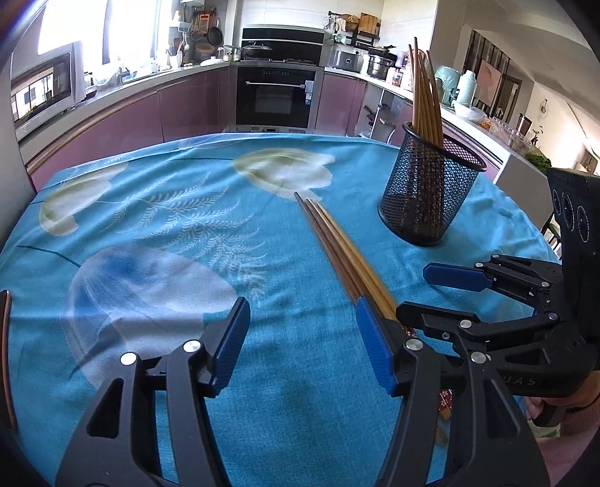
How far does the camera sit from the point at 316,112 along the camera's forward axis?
2.09m

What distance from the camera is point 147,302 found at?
129 mm

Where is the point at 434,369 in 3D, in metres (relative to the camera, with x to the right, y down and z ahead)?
(0.044, 0.042, 0.059)

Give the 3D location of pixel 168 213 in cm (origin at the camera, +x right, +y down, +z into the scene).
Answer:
(-12.7, -2.7, 19.1)

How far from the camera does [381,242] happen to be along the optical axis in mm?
204

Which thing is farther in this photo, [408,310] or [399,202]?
[399,202]

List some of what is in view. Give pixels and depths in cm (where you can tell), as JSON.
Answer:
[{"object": "oven", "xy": [278, 94], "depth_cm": 192.8}, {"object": "blue floral cloth", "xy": [169, 225], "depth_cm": 18.1}, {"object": "black mesh holder", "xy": [428, 191]}]

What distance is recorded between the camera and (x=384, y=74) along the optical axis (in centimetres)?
153.8

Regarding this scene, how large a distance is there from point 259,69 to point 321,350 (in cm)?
237.3

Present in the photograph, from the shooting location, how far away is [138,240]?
6.45 inches

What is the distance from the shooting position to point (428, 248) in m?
0.21

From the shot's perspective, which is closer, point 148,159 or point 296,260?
point 296,260

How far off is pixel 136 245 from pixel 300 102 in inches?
91.28

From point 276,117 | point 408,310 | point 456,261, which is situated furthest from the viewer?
point 276,117

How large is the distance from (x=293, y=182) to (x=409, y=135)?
0.14m

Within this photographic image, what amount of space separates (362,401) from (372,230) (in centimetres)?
15.3

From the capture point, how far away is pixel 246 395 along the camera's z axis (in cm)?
10.3

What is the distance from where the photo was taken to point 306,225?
0.20 m
